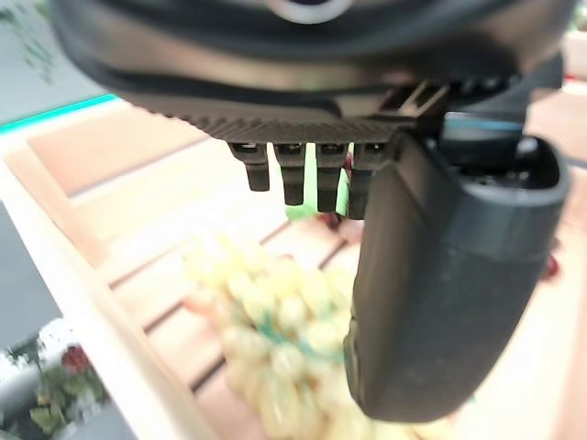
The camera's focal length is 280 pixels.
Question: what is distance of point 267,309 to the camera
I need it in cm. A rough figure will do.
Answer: 19 cm

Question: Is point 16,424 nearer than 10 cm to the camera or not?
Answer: no

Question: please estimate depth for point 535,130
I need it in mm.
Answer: 269 mm

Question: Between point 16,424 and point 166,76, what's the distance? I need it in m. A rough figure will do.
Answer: 0.26 m

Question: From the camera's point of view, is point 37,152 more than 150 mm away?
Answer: yes

